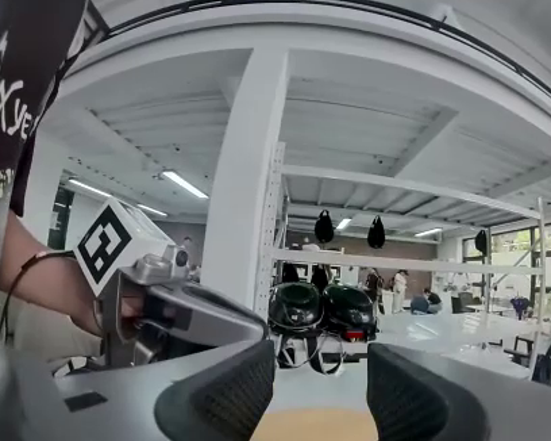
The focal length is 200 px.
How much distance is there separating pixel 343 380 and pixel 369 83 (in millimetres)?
2099

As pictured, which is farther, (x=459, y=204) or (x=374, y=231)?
(x=374, y=231)

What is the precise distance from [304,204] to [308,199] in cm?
9.2

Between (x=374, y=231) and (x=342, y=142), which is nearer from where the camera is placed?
(x=374, y=231)

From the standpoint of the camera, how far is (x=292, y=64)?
1.239 meters

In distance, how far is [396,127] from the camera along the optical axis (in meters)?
1.919

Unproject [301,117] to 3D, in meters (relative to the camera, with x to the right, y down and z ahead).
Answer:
(0.251, -1.126, 2.127)

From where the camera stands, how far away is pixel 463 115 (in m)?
1.157

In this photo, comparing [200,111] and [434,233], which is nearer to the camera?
[200,111]

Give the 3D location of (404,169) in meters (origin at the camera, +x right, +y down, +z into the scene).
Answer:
(1.625, -0.702, 2.289)

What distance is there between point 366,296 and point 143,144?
3568mm

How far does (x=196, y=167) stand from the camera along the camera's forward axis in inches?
142.24

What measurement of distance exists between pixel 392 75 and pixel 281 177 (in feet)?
3.464

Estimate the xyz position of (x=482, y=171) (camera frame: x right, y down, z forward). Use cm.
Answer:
(295.8, -84.8, 204.7)

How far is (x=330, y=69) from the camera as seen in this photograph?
121.4 centimetres

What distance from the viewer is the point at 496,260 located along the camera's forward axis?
3346mm

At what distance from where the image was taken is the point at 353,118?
6.465 feet

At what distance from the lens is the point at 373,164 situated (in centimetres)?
270.8

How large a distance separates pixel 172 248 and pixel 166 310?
73 mm

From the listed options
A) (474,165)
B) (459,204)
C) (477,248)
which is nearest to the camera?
(459,204)

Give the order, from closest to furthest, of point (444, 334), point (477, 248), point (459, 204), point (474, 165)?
point (444, 334)
point (459, 204)
point (477, 248)
point (474, 165)

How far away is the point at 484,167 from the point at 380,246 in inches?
93.35

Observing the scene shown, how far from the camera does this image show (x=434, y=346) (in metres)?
0.724
